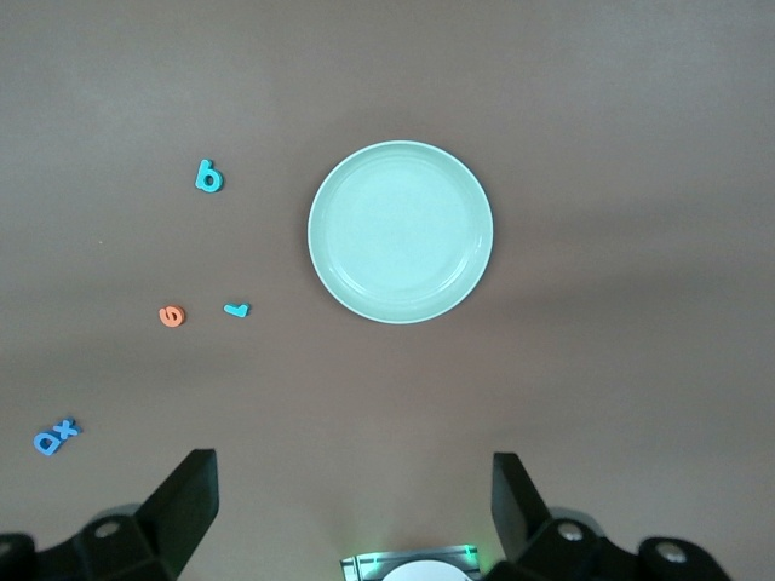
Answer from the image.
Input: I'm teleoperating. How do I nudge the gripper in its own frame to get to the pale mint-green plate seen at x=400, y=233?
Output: 25 millimetres to the right, 84 millimetres up, 372 millimetres forward
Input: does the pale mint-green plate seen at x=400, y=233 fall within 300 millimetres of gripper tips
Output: No
